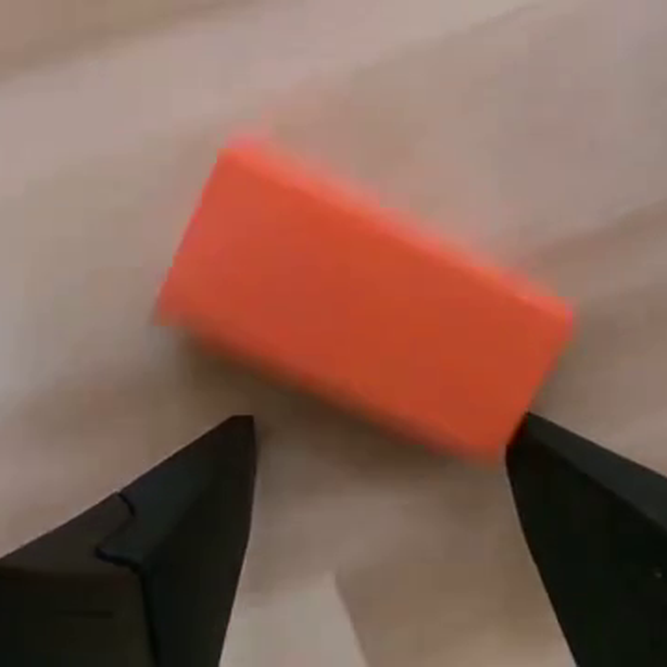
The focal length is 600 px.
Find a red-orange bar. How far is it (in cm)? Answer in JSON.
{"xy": [364, 319], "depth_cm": 9.0}
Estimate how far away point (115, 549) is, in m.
0.061
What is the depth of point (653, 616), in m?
0.065
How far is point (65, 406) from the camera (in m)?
0.111
